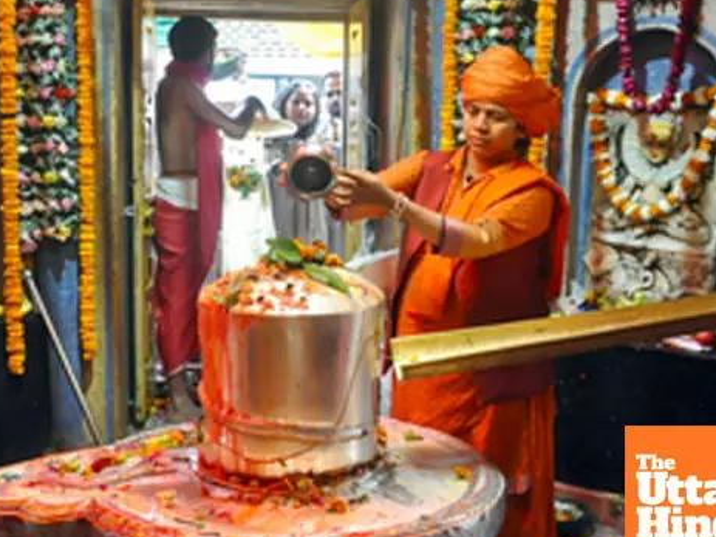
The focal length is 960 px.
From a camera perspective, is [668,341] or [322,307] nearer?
[322,307]

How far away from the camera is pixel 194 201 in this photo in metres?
5.41

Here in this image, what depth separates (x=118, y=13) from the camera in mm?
5073

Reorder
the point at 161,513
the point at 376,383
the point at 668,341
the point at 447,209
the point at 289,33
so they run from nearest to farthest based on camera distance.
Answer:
the point at 161,513
the point at 376,383
the point at 447,209
the point at 668,341
the point at 289,33

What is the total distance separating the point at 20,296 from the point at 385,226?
6.49 feet

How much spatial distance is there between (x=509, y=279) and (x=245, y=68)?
9.04ft

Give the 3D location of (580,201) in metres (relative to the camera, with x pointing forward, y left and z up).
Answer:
(5.01, -1.15, 0.34)

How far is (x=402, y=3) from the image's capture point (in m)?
5.09

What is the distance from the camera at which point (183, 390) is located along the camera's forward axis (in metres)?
5.56

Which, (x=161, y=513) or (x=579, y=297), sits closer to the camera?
(x=161, y=513)

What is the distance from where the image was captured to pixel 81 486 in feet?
7.74

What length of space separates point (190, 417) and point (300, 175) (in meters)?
3.15

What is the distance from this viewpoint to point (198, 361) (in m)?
5.52

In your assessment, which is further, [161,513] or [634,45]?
[634,45]

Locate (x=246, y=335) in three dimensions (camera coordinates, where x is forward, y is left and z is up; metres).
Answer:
(2.30, 0.27, -0.16)

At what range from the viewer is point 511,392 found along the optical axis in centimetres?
312

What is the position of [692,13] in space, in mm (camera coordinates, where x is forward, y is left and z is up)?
(4456, -1527, 1167)

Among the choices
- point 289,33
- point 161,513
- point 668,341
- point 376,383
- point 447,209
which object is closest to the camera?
point 161,513

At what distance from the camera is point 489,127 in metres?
3.04

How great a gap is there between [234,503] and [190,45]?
3.55 metres

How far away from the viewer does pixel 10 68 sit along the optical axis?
15.5 feet

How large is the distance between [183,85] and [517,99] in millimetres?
2780

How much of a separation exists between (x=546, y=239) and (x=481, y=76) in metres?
0.58
